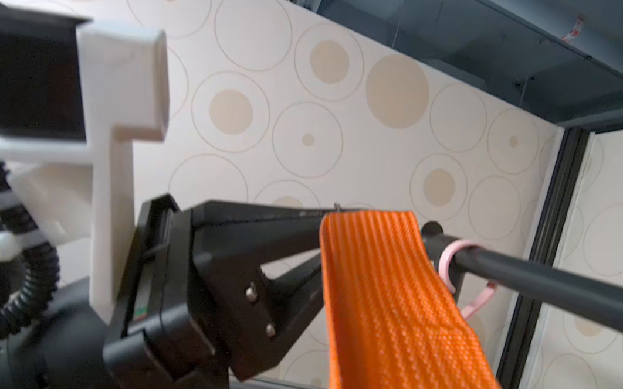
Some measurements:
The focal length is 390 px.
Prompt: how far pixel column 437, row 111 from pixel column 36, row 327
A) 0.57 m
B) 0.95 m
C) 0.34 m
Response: A

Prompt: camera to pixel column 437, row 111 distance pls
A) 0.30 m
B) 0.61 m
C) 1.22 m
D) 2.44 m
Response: B

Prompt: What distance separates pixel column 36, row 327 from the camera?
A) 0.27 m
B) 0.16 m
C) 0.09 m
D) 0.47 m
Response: B

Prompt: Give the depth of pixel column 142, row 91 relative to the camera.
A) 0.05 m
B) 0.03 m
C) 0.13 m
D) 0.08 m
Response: C

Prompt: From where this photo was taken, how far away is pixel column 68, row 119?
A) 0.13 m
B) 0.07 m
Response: A

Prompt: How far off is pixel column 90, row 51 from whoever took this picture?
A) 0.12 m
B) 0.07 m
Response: A

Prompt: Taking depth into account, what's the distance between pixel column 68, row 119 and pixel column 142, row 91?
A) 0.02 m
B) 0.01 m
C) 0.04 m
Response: A

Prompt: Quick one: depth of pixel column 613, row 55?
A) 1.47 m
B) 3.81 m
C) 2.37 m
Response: C

